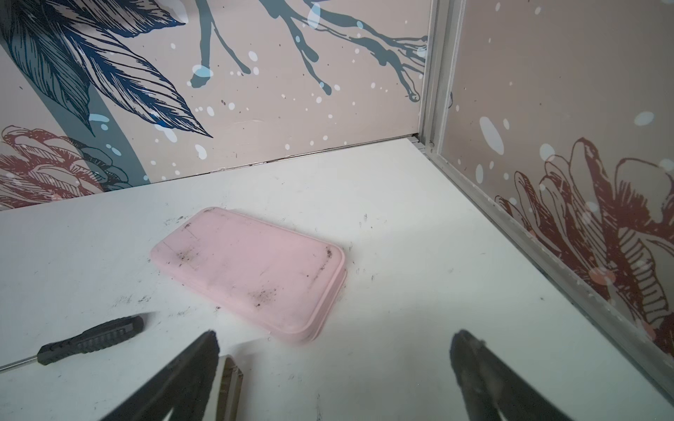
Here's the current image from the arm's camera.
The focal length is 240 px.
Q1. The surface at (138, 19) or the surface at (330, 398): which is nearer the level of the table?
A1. The surface at (330, 398)

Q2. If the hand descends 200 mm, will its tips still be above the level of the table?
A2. No

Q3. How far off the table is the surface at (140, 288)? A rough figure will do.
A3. Approx. 0 mm

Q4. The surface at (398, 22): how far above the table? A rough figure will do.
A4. Approx. 171 mm

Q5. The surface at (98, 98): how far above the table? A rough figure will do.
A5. Approx. 128 mm

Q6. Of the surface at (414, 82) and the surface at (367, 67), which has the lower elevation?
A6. The surface at (414, 82)

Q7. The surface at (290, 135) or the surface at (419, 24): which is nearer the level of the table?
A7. The surface at (290, 135)

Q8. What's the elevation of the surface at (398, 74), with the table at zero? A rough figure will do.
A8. Approx. 96 mm

